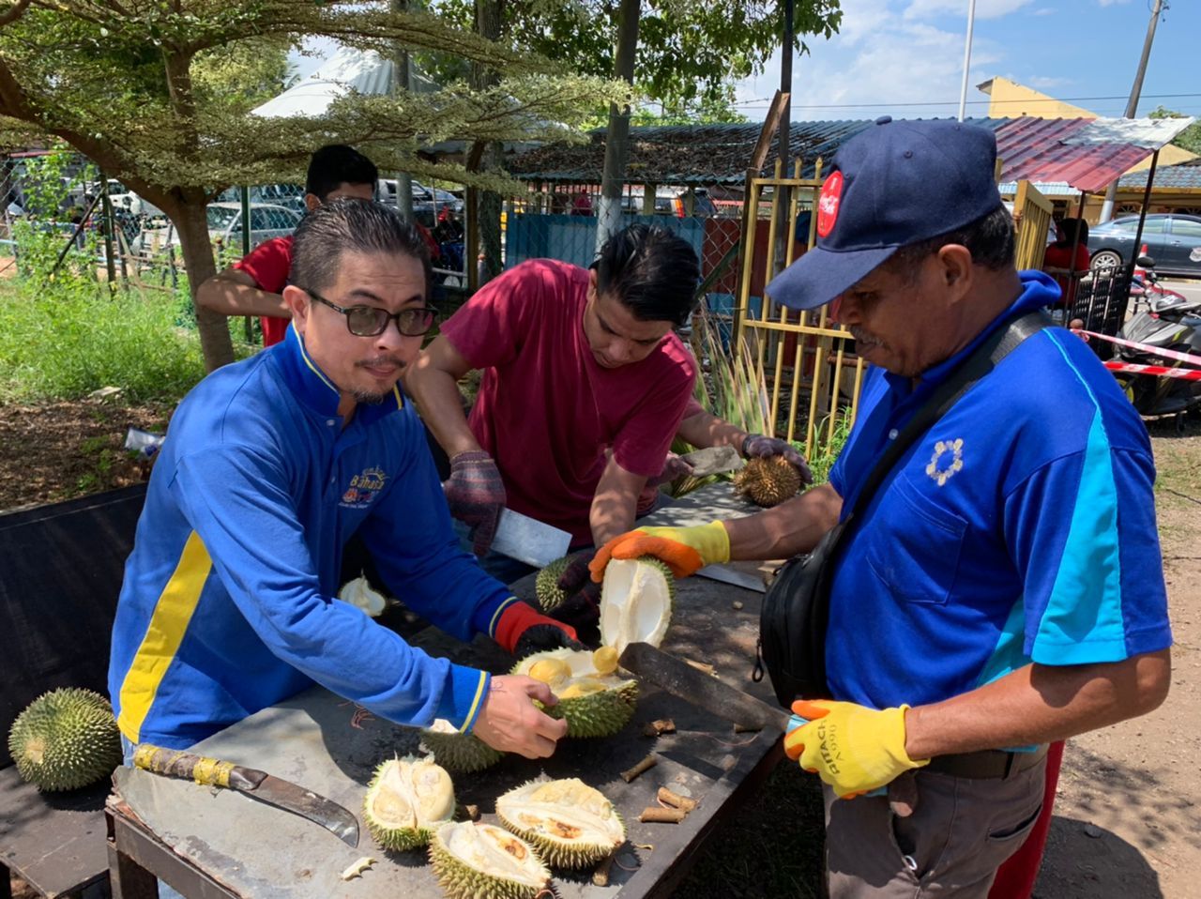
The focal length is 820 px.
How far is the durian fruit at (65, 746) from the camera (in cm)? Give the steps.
Edges: (8, 739), (121, 739)
Physical size ≈ 29.7 cm
Size in the image = 121 - 8 = 113 px
Distance from the camera = focal length × physical size / size in the image = 820 × 29.7 / 113 = 215.5 cm
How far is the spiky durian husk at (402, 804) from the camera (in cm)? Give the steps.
Edges: (362, 804), (456, 804)
Physical size ≈ 17.0 cm
Size in the image = 456 - 362 = 94 px
Distance from the camera = focal length × physical size / size in the image = 820 × 17.0 / 94 = 148.3 cm
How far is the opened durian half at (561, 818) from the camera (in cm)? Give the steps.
Edges: (501, 823), (624, 824)
Physical size ≈ 23.3 cm
Size in the image = √((624 - 501)² + (824 - 823)²) = 123 px
Distance from the camera = focal length × physical size / size in the image = 820 × 23.3 / 123 = 155.3 cm
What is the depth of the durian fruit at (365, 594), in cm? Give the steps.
Edges: (347, 583), (380, 616)
Physical size ≈ 14.2 cm
Size in the image = √((380 - 347)² + (616 - 583)²) = 47 px
Distance from the camera = focal length × physical size / size in the image = 820 × 14.2 / 47 = 247.7 cm
